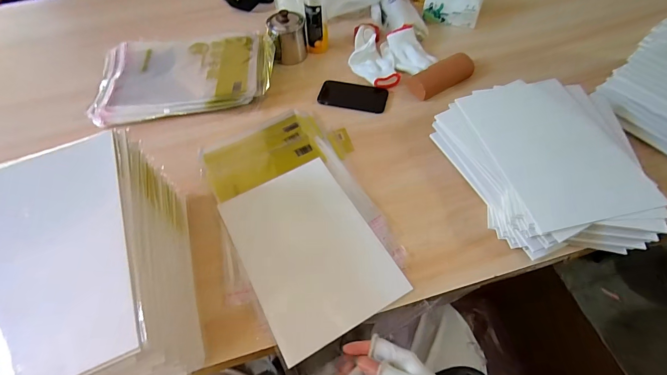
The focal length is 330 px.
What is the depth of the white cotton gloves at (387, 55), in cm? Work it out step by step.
Edge pixels: (348, 60), (437, 60)
Physical span across the line of sight ≈ 21.4 cm
Span in the image = 437 - 348 = 89 px
Distance from the camera = focal length * physical span / span in the image = 330 * 21.4 / 89 = 79.3 cm
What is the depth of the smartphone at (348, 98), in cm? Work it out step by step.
Edge pixels: (319, 90), (387, 101)
Physical span across the line of sight ≈ 15.3 cm
Span in the image = sqrt((387 - 319)^2 + (101 - 90)^2) = 69 px
Distance from the camera = focal length * physical span / span in the image = 330 * 15.3 / 69 = 73.2 cm
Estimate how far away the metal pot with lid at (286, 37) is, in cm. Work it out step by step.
Edge pixels: (286, 9), (286, 65)
Physical span across the line of sight ≈ 13.5 cm
Span in the image = 65 - 9 = 56 px
Distance from the camera = focal length * physical span / span in the image = 330 * 13.5 / 56 = 79.6 cm
